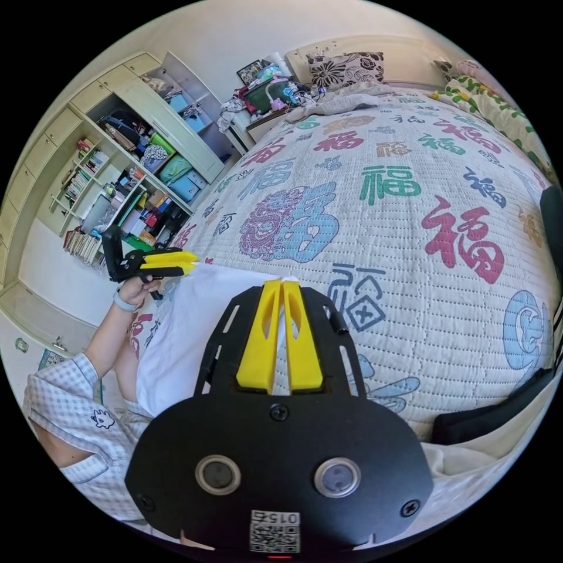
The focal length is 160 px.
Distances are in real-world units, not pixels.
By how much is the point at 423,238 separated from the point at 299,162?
354 millimetres

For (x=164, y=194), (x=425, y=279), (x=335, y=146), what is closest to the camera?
(x=425, y=279)

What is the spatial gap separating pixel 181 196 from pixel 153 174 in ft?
1.745

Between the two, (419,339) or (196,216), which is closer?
(419,339)

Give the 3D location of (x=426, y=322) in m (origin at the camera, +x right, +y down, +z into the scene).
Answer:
(0.138, 0.035, 0.118)

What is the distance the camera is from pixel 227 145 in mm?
2068

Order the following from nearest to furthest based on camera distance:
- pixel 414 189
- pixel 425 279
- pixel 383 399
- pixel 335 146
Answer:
pixel 383 399 < pixel 425 279 < pixel 414 189 < pixel 335 146

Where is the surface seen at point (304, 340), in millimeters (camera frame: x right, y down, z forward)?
(11, 26, 75)

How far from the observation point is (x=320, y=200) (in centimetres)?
25.6

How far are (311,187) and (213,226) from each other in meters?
0.273

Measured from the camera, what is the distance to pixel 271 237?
0.887 ft

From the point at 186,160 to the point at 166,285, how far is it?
225.4cm

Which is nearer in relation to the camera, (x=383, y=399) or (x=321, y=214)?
(x=383, y=399)

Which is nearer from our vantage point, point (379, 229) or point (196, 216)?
point (379, 229)

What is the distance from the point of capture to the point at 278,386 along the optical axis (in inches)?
6.54

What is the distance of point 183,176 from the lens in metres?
1.750

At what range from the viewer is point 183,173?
170.5 centimetres

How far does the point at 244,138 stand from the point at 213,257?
76.62 inches

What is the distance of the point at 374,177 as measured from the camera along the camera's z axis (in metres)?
0.218

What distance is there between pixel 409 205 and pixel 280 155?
456mm

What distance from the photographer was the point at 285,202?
0.299 metres

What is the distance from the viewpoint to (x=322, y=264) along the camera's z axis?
0.205 m

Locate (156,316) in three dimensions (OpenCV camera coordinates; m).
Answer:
(-0.366, 0.090, 0.392)
